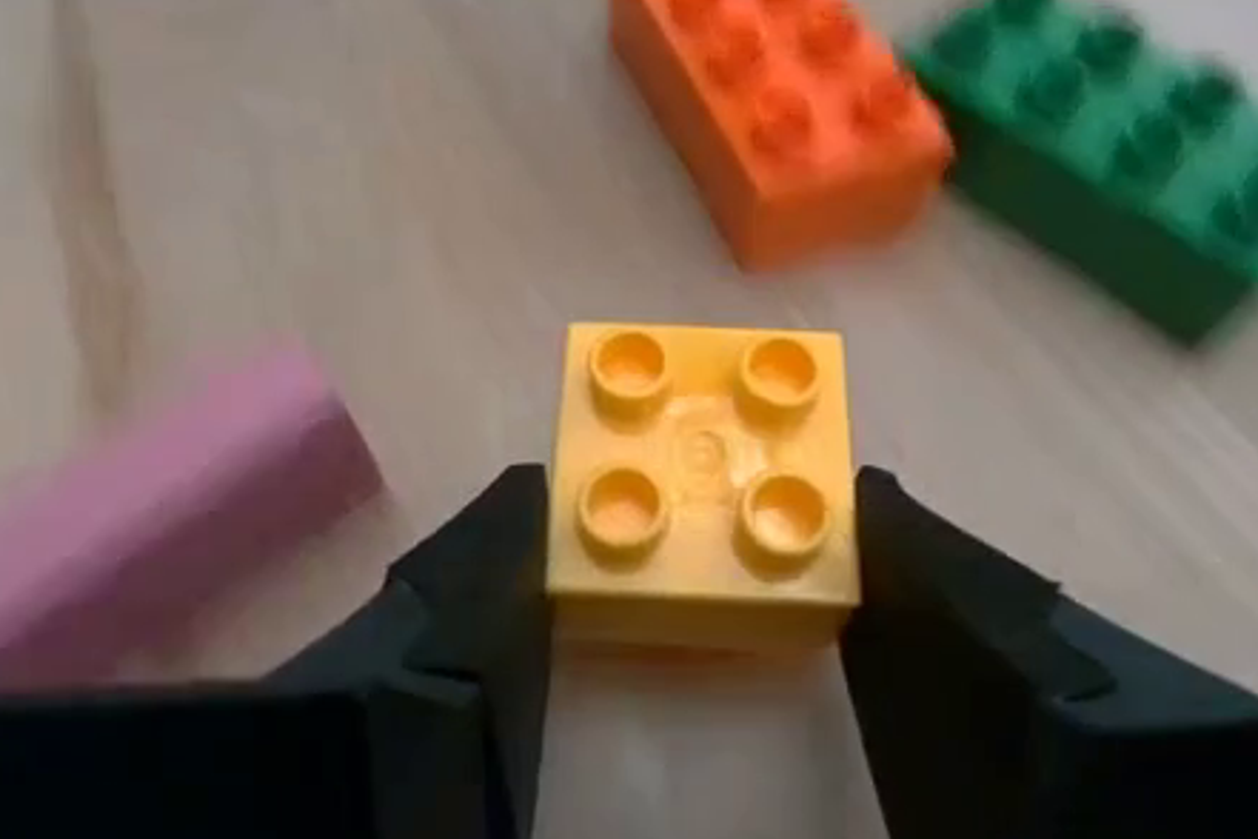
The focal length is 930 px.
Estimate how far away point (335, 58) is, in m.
0.174
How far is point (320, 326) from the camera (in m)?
0.140
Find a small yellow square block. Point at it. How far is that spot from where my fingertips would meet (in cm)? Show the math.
Where the fingertips would meet: pixel (711, 502), depth ≈ 10.9 cm
Small yellow square block: pixel (706, 555), depth ≈ 9.2 cm
Forward = object depth - fingertip depth = 9.2 - 10.9 = -1.7 cm
Right of the fingertips ≈ -0.2 cm
Down from the fingertips ≈ 0.2 cm
Total distance = √(forward² + right² + down²) = √((-1.7)² + (-0.2)² + 0.2²) = 1.7 cm
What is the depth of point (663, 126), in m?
0.161
